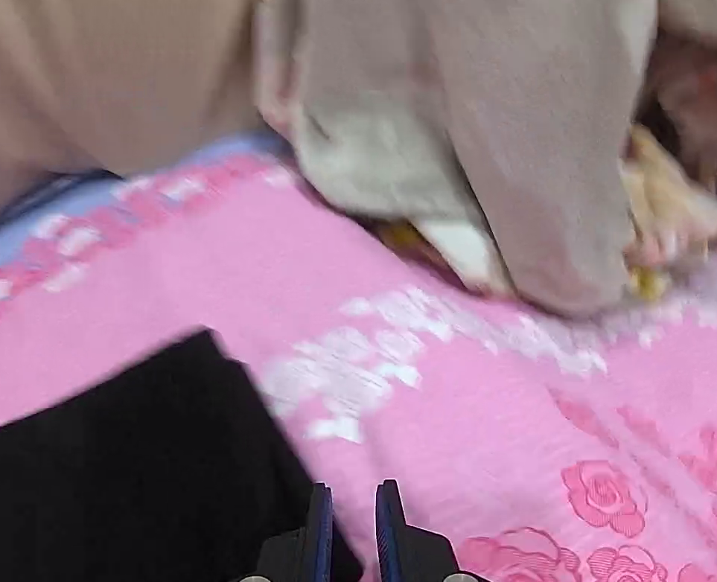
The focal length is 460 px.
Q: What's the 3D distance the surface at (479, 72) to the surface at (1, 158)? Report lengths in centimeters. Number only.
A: 45.8
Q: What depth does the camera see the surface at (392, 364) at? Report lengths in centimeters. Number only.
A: 20.8
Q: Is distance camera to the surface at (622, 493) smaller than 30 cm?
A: Yes
